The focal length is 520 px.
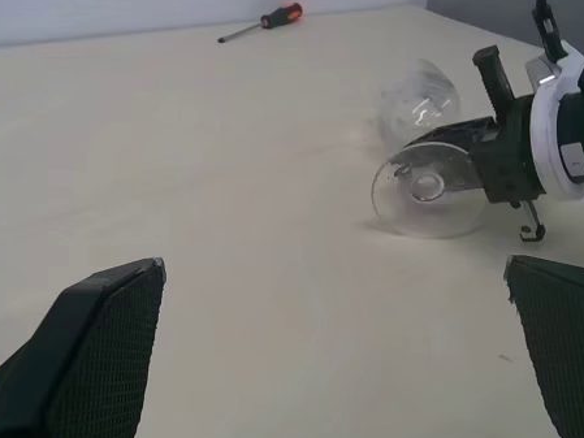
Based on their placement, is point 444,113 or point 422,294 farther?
point 444,113

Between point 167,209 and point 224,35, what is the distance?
0.399 m

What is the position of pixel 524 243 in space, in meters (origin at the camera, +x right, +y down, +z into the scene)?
(0.154, 0.017, 0.337)

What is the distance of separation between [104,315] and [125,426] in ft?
0.071

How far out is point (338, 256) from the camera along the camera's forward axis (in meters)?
0.321

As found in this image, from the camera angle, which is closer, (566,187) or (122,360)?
(122,360)

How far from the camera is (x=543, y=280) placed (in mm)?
88

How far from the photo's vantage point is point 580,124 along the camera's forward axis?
0.263 m

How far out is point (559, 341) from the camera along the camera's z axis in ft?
0.272

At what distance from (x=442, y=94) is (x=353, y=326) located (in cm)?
23.6

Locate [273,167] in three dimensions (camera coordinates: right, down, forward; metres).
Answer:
(-0.014, -0.041, 0.407)

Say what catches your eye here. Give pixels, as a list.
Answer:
- wine glass (423, 181)

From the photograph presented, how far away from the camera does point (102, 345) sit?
0.072m

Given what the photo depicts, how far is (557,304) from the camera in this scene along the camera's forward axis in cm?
8.4

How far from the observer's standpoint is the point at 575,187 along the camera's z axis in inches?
10.98

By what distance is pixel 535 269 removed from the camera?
3.60 inches

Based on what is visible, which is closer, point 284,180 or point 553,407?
point 553,407

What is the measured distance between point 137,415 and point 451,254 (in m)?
0.268
